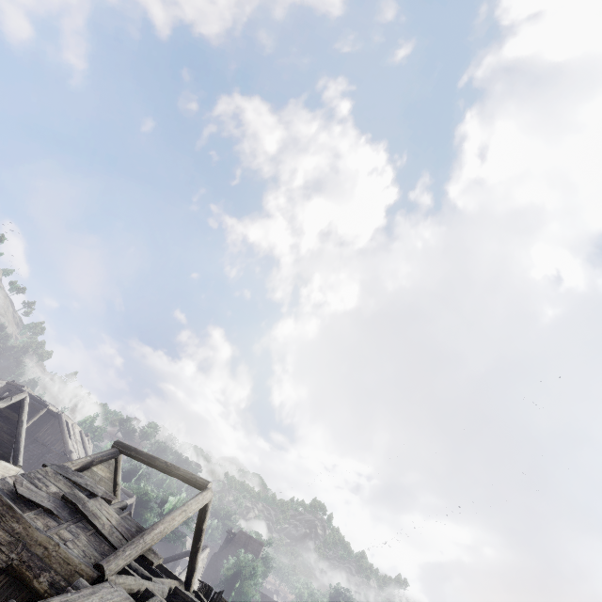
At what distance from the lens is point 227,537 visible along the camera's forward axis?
46719mm

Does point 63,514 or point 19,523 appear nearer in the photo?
point 19,523

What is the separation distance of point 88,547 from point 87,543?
0.26 metres

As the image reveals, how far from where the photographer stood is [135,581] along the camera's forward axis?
27.8 feet

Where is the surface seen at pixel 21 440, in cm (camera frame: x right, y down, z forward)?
(-1655, 826, 1780)

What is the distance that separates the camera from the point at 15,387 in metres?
34.2

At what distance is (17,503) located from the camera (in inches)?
328

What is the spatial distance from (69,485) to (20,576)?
9.83ft

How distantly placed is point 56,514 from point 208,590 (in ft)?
26.0

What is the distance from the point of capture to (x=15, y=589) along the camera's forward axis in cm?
690

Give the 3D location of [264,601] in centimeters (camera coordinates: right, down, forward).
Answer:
(-482, 4003, 4009)

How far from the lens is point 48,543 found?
752cm

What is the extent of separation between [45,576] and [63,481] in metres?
3.51

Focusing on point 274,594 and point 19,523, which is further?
point 274,594

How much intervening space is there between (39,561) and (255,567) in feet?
123

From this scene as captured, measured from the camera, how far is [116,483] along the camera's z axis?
13641 mm

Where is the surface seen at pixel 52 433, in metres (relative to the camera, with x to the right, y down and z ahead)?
(-27.33, 14.52, 33.06)

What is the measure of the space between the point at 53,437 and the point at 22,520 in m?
33.0

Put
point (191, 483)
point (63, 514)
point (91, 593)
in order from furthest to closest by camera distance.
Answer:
point (191, 483) > point (63, 514) > point (91, 593)

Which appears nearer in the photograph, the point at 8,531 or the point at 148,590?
the point at 8,531

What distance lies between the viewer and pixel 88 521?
8.61m

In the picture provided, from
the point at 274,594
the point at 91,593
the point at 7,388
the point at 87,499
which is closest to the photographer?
the point at 91,593

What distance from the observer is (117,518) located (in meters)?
9.19
